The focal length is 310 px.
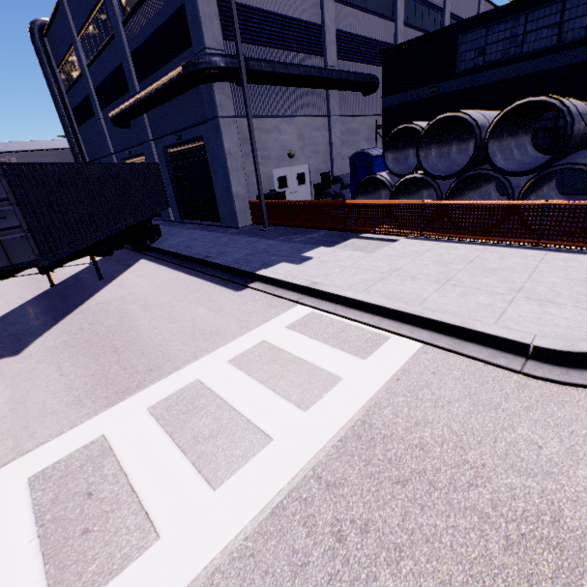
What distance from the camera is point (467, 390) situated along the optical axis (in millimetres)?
4114

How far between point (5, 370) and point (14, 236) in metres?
3.38

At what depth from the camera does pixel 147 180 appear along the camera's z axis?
49.8 ft

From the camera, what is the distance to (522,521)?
2.67 meters

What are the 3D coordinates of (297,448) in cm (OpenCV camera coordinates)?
(4, 179, 358)

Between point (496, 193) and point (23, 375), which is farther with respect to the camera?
point (496, 193)

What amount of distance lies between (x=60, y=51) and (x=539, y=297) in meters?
36.7

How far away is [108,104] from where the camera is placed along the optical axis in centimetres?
2229

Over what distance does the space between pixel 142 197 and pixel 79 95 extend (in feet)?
65.3

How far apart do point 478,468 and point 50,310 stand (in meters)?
10.3

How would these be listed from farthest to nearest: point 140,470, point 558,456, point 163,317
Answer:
point 163,317, point 140,470, point 558,456

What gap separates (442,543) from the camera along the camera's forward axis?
258 centimetres

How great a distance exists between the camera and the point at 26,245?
749cm

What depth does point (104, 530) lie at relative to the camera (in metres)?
2.98

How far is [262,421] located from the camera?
4.02 m

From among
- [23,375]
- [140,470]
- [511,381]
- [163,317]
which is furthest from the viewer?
[163,317]

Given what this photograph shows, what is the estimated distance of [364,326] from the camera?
5.90 metres

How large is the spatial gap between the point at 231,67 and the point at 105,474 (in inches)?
570

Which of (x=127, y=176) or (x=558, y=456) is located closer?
(x=558, y=456)

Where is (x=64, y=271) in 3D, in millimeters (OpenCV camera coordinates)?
(-9395, -906, 12573)

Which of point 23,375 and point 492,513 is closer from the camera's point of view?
point 492,513

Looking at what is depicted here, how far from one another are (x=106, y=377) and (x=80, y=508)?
2.47m

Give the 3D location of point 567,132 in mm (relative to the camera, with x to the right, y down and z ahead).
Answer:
(7099, -4188, 8108)
